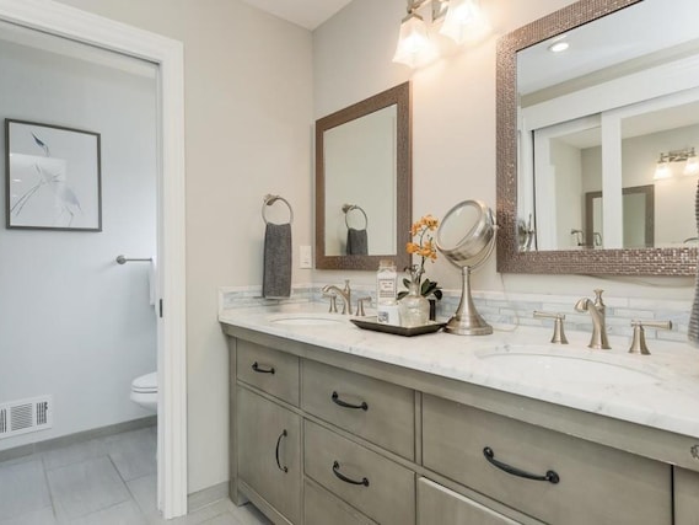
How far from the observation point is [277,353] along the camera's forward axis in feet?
5.29

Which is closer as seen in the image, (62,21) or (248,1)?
(62,21)

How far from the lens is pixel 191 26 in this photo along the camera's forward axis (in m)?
1.93

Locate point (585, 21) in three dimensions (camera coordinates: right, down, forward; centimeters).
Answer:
(72, -74, 130)

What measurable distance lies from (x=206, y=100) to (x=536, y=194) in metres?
1.50

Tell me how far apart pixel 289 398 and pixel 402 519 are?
59 centimetres

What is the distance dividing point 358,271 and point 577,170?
107cm

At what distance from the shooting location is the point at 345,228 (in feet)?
7.07

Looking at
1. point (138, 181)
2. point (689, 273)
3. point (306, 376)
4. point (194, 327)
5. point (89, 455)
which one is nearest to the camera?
point (689, 273)

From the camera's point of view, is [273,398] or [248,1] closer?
[273,398]

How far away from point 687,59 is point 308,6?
5.53ft

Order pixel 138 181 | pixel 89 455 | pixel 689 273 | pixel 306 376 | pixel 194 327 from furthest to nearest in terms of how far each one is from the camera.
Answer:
pixel 138 181
pixel 89 455
pixel 194 327
pixel 306 376
pixel 689 273

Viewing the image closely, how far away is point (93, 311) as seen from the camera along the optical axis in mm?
2631

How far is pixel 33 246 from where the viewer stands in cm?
244

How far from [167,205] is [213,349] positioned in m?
0.69

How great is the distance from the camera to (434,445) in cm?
103

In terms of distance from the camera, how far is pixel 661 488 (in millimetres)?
695

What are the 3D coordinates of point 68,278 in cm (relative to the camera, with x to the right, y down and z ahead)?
(-170, 10, 254)

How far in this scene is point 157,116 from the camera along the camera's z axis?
1.87m

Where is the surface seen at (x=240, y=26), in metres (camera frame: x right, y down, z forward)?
(-0.54, -1.17, 2.09)

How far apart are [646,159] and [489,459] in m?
0.93

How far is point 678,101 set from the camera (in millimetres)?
1134

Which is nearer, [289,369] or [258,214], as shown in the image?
[289,369]
